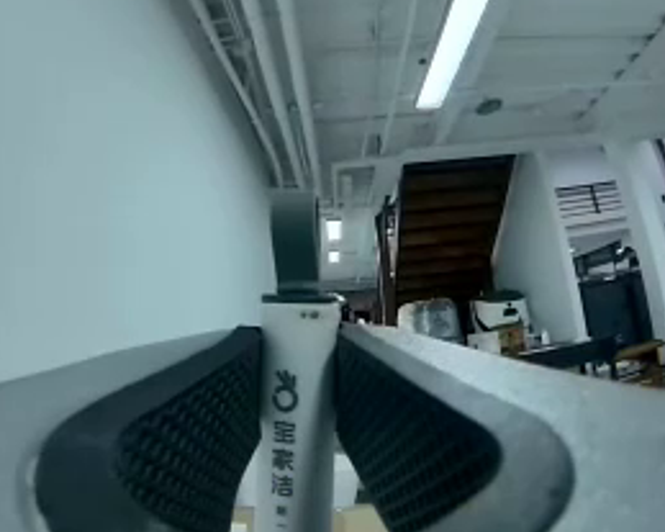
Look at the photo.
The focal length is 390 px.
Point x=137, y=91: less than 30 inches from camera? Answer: nope
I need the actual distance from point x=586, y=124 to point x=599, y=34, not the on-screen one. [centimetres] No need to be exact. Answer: Best guess: 145 centimetres.
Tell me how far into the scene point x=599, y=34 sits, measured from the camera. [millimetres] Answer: About 2271 millimetres.
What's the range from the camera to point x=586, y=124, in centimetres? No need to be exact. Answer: Its depth is about 355 centimetres.
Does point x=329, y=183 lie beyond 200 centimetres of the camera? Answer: yep
